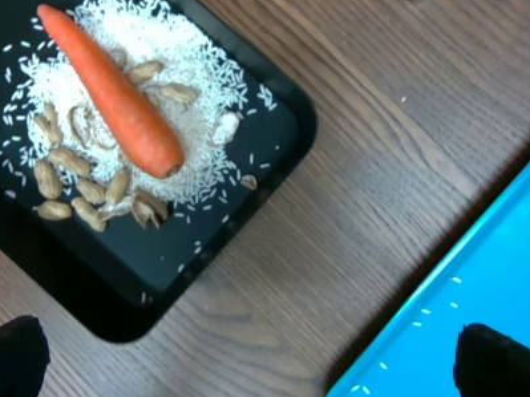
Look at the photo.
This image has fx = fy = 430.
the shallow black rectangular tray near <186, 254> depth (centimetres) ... 28.1
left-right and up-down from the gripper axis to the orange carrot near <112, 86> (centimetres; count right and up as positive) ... -7.9, +1.6
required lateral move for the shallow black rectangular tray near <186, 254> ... left
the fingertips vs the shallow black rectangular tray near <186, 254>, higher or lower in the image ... lower
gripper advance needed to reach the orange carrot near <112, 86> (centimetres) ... 17.3
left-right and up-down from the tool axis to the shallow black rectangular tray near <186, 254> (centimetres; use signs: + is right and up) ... -4.3, -9.0
